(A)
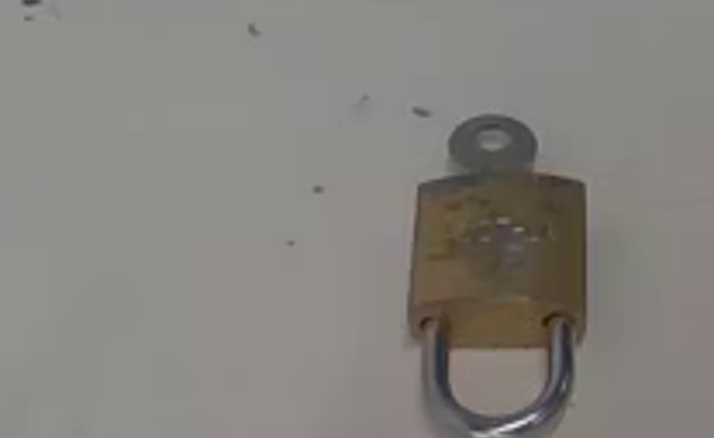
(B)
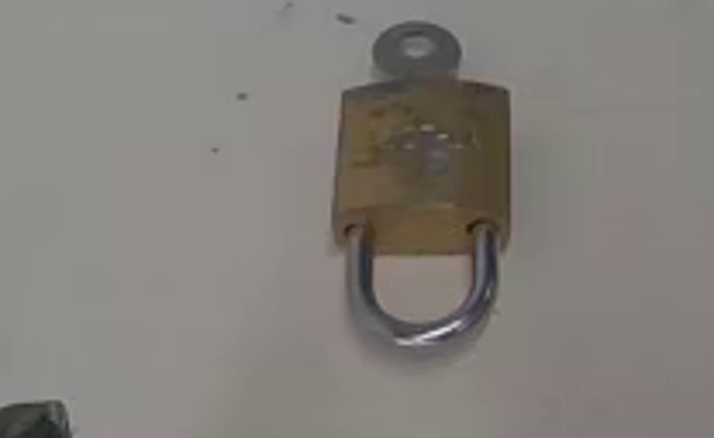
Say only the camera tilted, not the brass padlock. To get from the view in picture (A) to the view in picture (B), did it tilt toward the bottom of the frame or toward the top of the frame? toward the bottom of the frame
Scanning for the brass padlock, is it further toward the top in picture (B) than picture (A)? yes
